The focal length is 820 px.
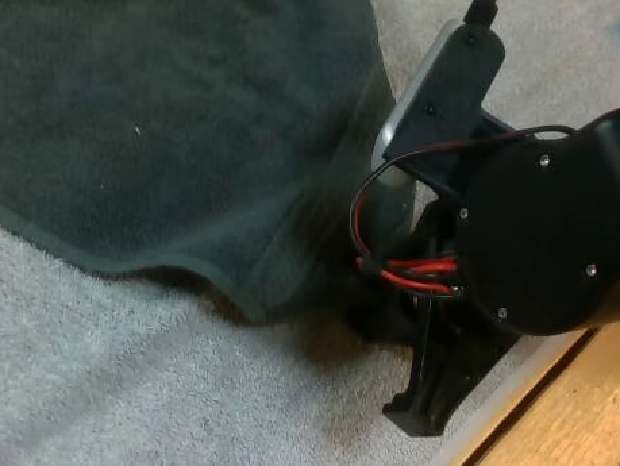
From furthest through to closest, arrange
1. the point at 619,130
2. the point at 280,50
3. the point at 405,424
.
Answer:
1. the point at 280,50
2. the point at 405,424
3. the point at 619,130

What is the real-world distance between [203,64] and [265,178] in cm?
6.6

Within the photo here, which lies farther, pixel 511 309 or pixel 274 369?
pixel 274 369

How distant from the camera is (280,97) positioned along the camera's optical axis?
0.417m

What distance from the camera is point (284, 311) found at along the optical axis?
35.9 cm

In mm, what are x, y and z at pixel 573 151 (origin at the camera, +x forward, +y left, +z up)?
(236, -74, 23)

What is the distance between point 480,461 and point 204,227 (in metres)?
0.179

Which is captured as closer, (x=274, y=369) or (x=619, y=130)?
(x=619, y=130)

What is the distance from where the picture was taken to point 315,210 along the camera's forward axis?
15.27 inches

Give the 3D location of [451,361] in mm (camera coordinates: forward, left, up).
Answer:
(305, -53, -48)

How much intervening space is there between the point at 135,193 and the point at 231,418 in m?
0.110

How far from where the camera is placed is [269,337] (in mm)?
380

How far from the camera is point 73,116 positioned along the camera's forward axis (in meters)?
0.372

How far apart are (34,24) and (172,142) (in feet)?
0.263

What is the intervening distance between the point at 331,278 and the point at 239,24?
0.468 ft

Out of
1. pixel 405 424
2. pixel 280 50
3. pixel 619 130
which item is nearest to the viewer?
pixel 619 130

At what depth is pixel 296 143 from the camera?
1.347 ft

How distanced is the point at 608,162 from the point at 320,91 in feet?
0.716

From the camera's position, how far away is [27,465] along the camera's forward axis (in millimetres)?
319

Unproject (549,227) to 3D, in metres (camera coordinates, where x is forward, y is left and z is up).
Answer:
(0.242, -0.069, 0.001)

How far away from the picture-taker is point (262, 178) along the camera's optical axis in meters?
0.398

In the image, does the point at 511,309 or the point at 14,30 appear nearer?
the point at 511,309

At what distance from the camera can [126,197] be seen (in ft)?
1.213
